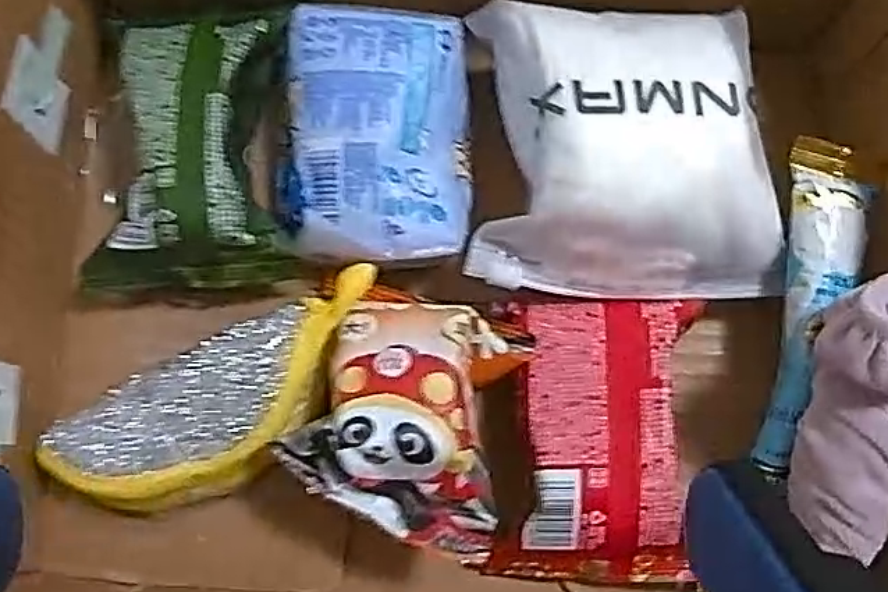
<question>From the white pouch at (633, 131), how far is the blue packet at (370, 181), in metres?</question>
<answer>0.094</answer>
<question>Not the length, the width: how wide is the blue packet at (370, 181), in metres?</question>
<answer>0.069</answer>
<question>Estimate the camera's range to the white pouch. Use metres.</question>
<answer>0.280</answer>
